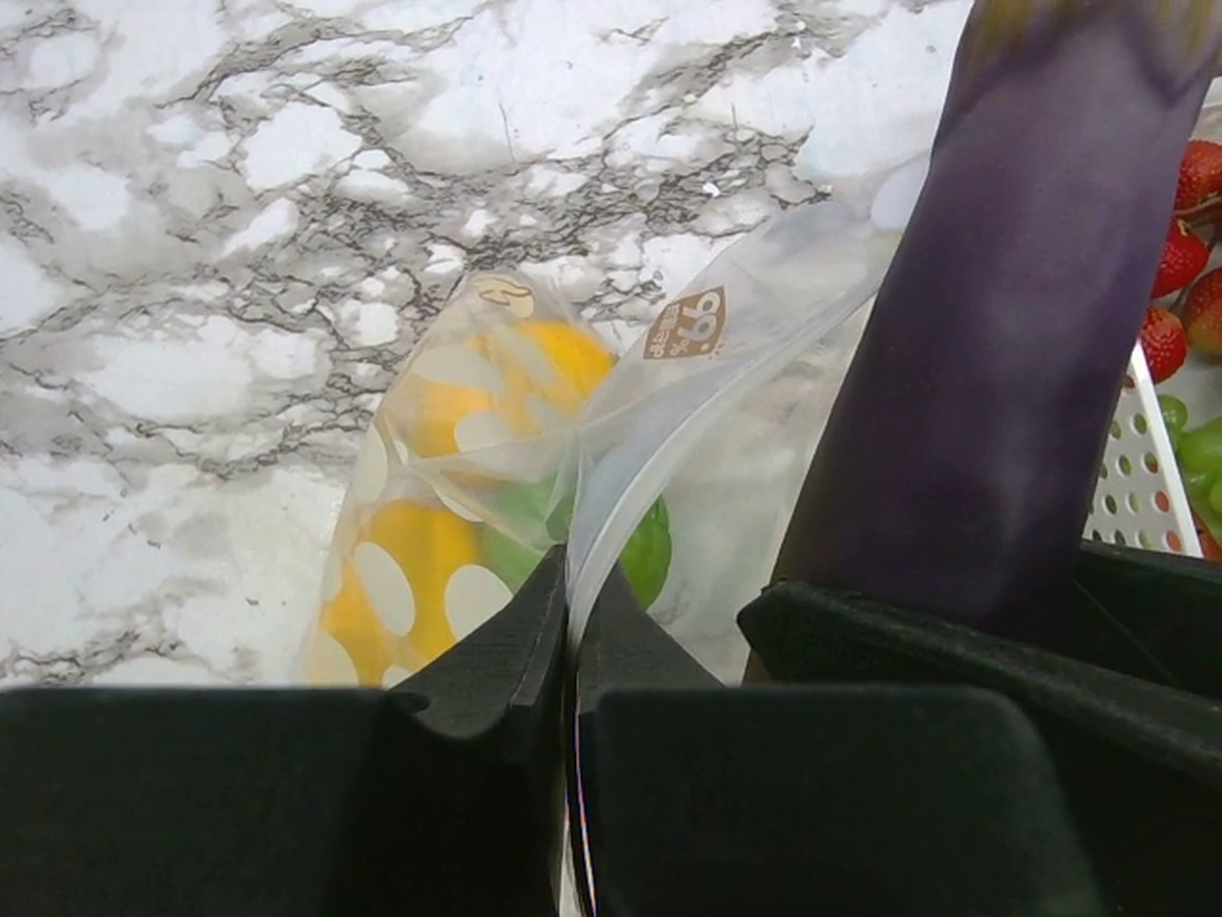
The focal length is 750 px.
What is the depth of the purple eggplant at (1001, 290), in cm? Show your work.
Physical span ≈ 3.5 cm
Opposite edges: (895, 261), (1138, 328)
Span in the image = √((1138 - 895)² + (328 - 261)²) = 252 px
Depth = focal length · physical span / span in the image = 750 · 3.5 / 252 = 10.4 cm
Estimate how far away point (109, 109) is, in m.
0.363
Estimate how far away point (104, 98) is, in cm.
36.4
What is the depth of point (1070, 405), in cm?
10.6
